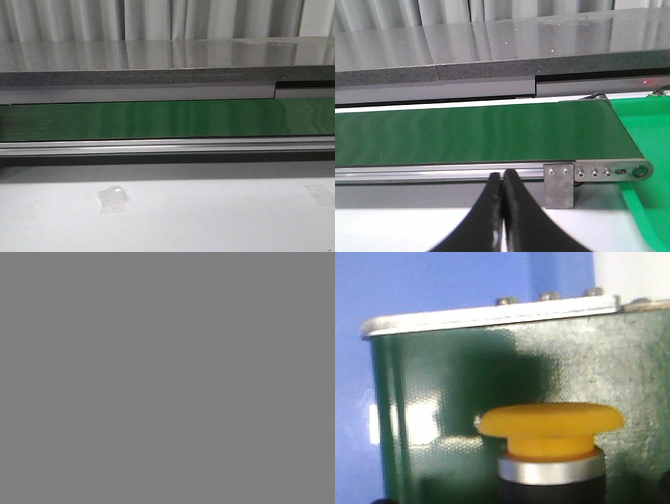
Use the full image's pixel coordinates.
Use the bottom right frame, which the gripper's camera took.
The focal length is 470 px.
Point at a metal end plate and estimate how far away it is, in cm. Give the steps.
Pixel: (491, 314)
Edge pixels: (361, 328), (619, 302)
Span in pixels = sqrt((619 - 361)^2 + (328 - 302)^2) = 259 px
Physical span ≈ 7.3 cm
Depth = focal length * physical span / span in pixels = 470 * 7.3 / 259 = 13.2 cm
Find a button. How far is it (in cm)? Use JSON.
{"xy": [552, 498], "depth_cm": 10.8}
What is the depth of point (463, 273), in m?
0.211
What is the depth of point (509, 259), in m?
0.212
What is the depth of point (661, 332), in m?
0.132
